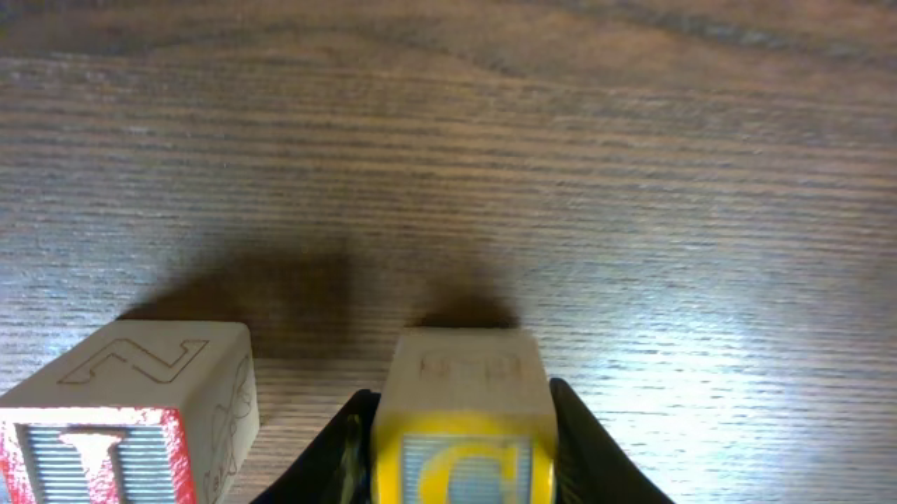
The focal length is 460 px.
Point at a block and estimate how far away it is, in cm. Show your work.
Position in the image: (466, 420)
Endpoints: (376, 416), (555, 416)
Size in the image = 555 - 376 = 179 px
True size ~ 3.0 cm
Distance from the camera = focal length * true size / size in the image = 460 * 3.0 / 179 = 7.7 cm
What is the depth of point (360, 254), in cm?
9.9
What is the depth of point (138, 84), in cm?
8.6
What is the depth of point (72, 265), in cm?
9.6
